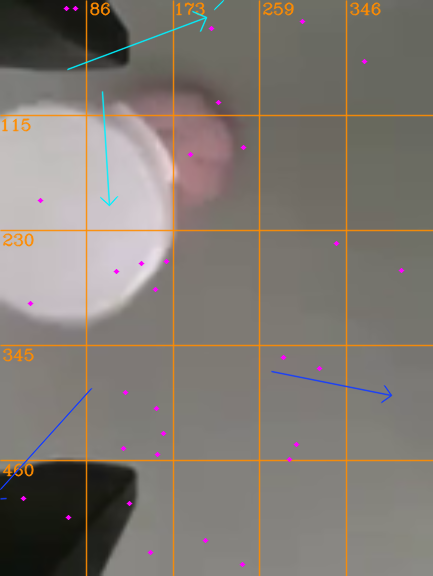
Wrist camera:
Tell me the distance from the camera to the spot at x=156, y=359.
Around 18.3 centimetres.
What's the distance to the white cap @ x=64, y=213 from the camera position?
I'd say 11.8 centimetres.
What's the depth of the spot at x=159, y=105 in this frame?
16.8 centimetres or so.
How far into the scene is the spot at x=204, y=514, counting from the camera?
The camera is 18.9 centimetres from the spot at x=204, y=514.
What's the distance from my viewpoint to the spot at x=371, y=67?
Its depth is about 16.5 centimetres.
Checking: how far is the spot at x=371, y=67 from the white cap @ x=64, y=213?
My estimate is 7.1 centimetres.
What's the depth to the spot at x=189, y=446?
The camera is 18.6 centimetres from the spot at x=189, y=446.
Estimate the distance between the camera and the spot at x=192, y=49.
About 16.9 centimetres.
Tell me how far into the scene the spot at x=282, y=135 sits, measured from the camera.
Maybe 17.0 centimetres.
